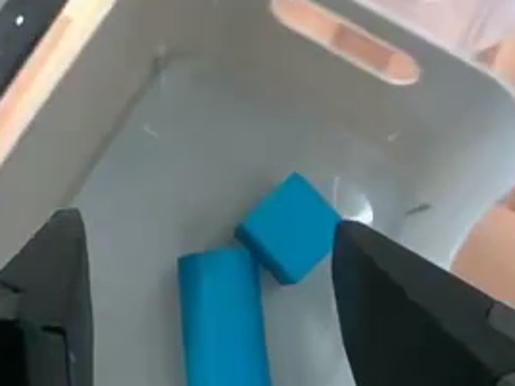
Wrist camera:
When a scanner sweeps this picture from top to bottom, does it reach the blue bar later than the blue cube at (x=289, y=225)? yes
If this photo were rotated 180 degrees, which would then sit nearer the top edge, the blue cube at (x=289, y=225) or the blue bar? the blue bar
